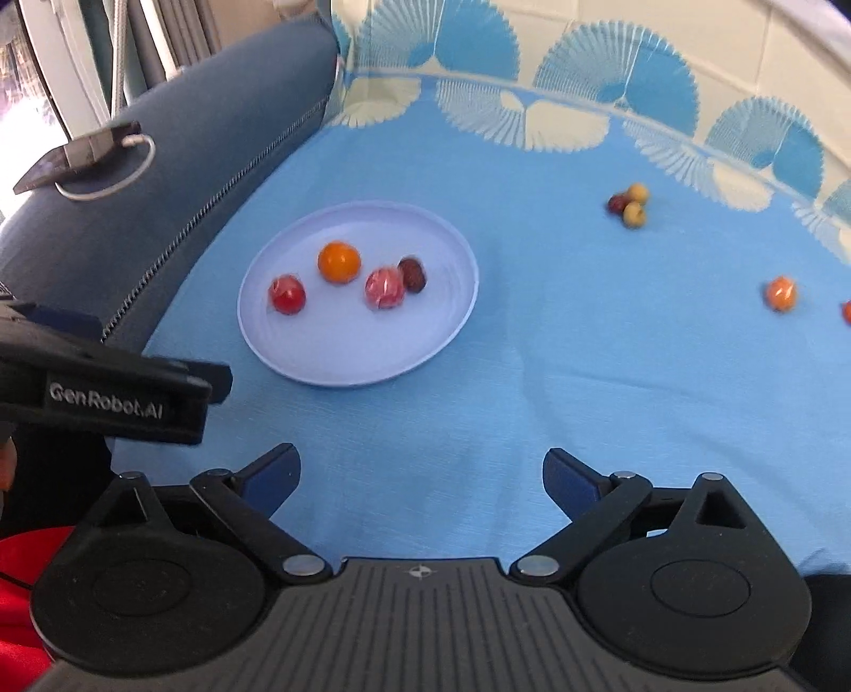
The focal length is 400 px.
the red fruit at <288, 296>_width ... 3 cm
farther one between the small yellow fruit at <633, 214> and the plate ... The small yellow fruit
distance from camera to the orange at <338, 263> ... 33 cm
